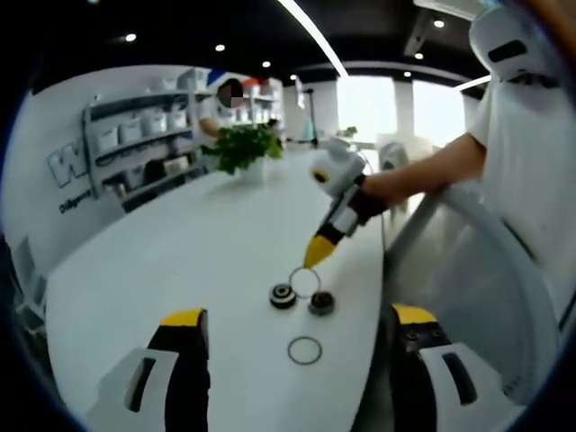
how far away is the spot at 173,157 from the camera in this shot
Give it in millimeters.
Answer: It's 2389 millimeters away.
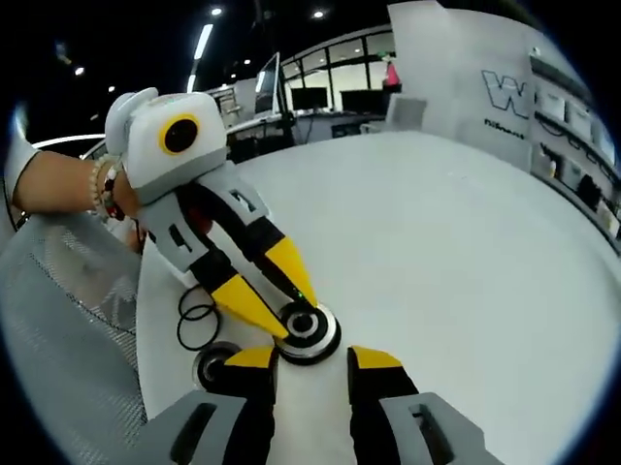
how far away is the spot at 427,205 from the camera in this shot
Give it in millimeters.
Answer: It's 256 millimeters away.
